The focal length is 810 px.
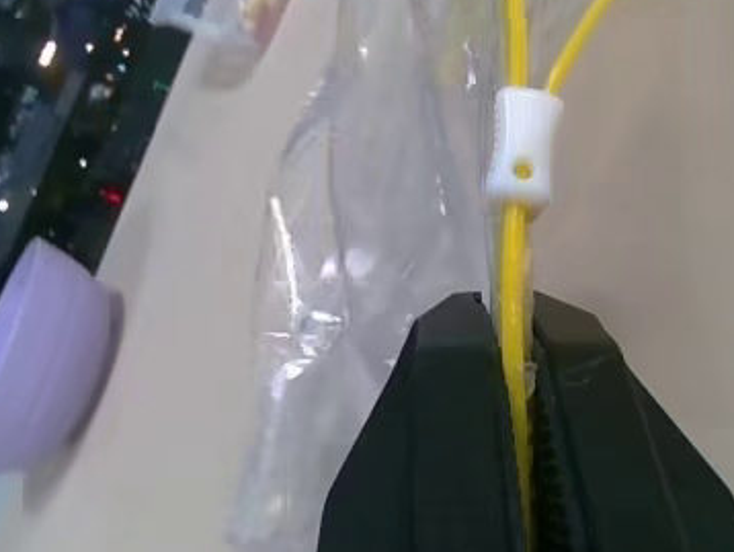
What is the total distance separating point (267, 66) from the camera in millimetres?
401

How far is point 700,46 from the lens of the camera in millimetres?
139

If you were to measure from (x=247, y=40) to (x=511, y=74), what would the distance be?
33.2 centimetres

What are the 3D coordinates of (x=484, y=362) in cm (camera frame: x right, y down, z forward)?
(1.1, 0.8, 7.4)

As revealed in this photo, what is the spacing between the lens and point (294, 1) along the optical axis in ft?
1.312

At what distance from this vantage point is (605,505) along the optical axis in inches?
2.44

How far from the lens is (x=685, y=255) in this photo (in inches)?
4.99

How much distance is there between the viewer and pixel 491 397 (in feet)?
0.233

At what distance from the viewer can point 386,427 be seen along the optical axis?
0.072 meters

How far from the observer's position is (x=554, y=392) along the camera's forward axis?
72 mm

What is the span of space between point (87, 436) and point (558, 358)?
0.396 m

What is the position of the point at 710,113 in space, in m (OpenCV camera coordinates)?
(0.058, -0.027, 0.132)

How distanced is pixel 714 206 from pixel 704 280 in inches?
0.50

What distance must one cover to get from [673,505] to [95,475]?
14.49 inches

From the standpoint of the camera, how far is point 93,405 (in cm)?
44.1

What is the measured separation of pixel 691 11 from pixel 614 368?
96 mm

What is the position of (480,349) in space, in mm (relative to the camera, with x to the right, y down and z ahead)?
(11, 7, 76)
